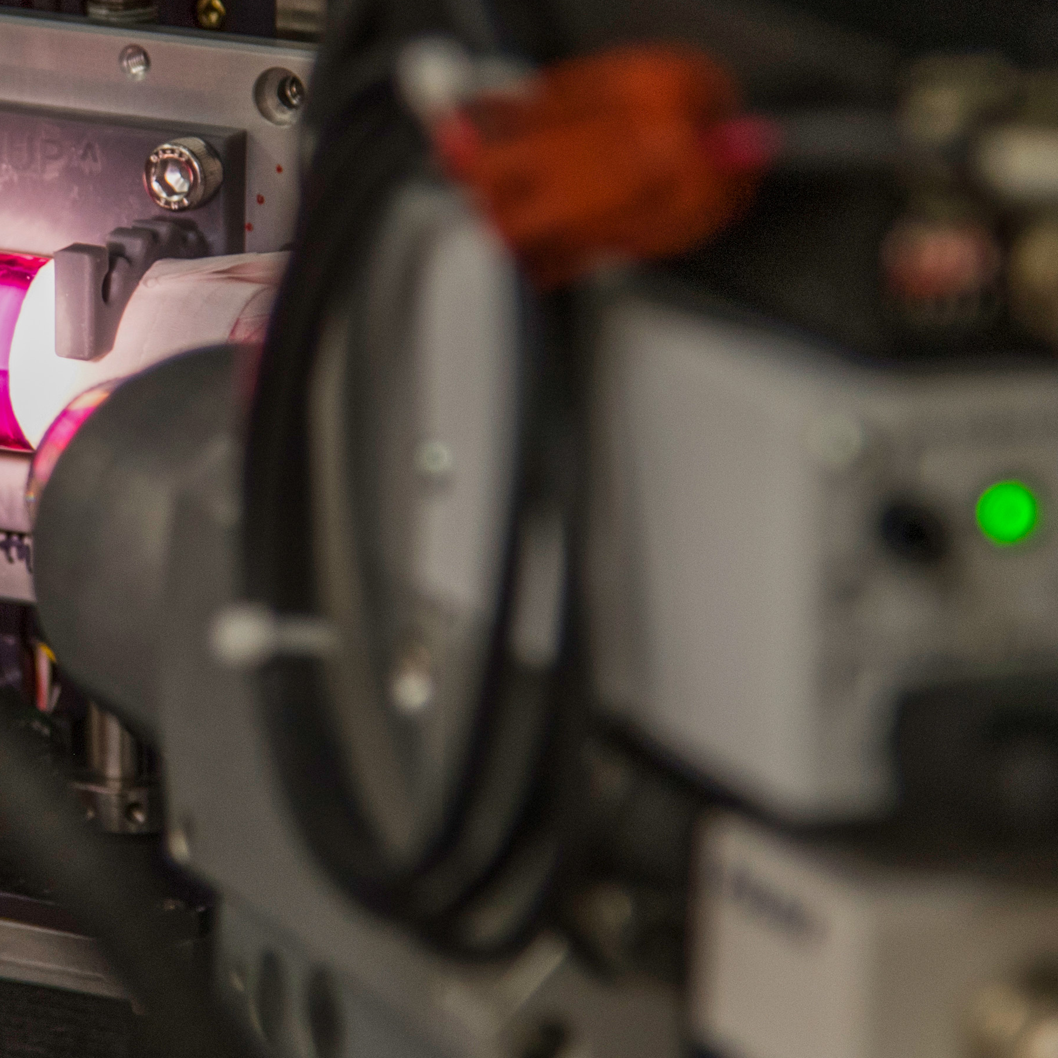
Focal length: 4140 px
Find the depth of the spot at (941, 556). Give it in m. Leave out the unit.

0.614

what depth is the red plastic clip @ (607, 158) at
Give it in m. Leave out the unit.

0.617

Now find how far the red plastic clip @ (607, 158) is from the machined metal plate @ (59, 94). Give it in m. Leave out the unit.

0.324

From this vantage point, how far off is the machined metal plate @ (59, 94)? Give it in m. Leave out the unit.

0.923

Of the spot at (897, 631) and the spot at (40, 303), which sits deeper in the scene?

spot at (40, 303)

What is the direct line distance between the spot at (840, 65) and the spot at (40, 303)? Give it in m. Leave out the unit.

0.307

